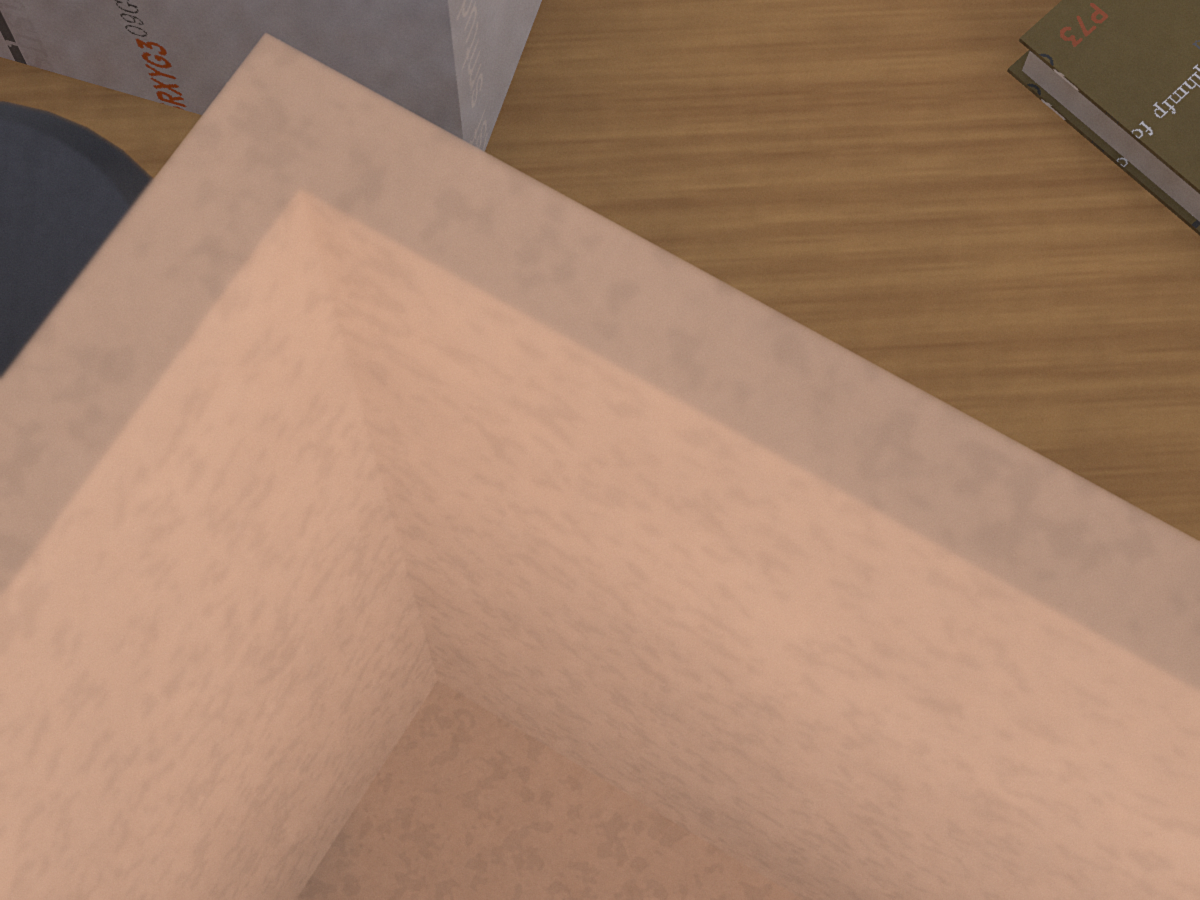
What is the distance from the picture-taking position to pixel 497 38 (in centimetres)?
33.7

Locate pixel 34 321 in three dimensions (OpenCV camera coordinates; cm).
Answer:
(-5.5, -1.3, 19.7)

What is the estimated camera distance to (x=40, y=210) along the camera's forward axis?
7.93 inches

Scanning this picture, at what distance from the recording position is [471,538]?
229mm

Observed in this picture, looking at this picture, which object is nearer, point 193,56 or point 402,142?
point 402,142

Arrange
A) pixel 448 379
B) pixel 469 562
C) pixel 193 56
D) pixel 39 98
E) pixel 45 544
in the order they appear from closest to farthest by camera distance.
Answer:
pixel 45 544 → pixel 448 379 → pixel 469 562 → pixel 193 56 → pixel 39 98

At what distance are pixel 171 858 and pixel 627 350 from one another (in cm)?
10.5

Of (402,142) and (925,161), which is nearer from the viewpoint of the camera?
(402,142)

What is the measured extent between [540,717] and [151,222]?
0.15m

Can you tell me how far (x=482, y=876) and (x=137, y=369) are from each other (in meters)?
0.17

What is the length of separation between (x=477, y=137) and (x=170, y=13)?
55 mm

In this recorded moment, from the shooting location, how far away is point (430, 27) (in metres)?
0.30

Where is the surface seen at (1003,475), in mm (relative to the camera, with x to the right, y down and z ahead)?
(31, 2, 154)

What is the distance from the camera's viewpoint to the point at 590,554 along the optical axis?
0.21 meters

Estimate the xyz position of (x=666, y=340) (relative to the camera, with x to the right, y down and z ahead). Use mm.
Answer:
(5, -9, 158)

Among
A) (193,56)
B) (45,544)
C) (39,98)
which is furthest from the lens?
(39,98)

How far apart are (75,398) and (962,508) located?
0.226 feet

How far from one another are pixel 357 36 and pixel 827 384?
0.577 feet

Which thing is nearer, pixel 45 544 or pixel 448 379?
pixel 45 544

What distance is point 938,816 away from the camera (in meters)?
0.22

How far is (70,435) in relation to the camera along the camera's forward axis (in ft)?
0.51

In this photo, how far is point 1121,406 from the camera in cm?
33.9

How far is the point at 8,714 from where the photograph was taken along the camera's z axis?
6.44 inches
